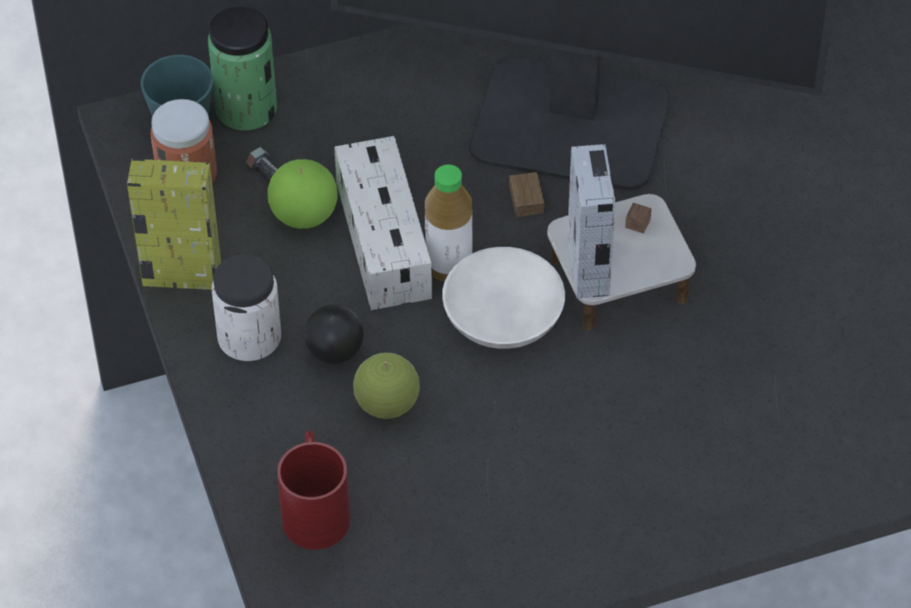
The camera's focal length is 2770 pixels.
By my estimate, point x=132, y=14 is 355 centimetres from the camera.
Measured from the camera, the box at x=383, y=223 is 317 centimetres away.
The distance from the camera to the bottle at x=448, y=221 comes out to 312 centimetres.
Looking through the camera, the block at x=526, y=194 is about 326 centimetres away.
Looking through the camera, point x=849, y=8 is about 347 centimetres away.
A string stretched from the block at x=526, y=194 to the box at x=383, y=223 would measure 19 centimetres.
